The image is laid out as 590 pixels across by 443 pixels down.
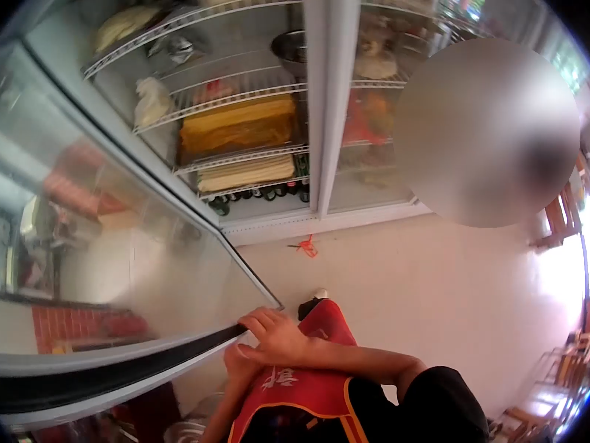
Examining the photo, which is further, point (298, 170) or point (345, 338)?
point (298, 170)

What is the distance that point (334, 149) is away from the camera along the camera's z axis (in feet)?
2.158

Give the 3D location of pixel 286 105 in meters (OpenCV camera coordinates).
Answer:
(-0.028, -0.443, 0.781)

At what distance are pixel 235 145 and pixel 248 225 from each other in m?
0.597

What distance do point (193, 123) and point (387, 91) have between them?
76.4 cm

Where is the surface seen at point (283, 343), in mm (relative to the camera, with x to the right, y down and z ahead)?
(-18, 210, 350)

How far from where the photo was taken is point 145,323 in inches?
53.25

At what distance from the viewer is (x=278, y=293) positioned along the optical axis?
1.575 meters

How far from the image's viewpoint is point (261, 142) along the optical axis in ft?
2.459

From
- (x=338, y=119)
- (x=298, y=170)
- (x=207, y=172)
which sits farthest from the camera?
(x=298, y=170)

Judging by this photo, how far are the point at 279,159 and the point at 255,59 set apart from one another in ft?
1.622

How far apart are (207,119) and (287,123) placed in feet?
1.050

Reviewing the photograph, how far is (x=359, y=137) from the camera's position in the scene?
73.6 centimetres

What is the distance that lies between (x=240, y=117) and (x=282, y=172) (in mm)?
287

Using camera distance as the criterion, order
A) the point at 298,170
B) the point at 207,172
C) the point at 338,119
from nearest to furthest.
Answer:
the point at 338,119, the point at 207,172, the point at 298,170

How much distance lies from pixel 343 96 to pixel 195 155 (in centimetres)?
57.5

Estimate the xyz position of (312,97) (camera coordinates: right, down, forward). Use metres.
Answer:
(0.046, -0.309, 0.505)

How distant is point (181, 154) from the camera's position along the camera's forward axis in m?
0.759

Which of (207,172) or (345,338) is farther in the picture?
(207,172)

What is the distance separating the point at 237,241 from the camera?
4.224 ft

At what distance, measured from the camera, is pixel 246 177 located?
36.85 inches

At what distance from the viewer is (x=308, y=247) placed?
1511 millimetres
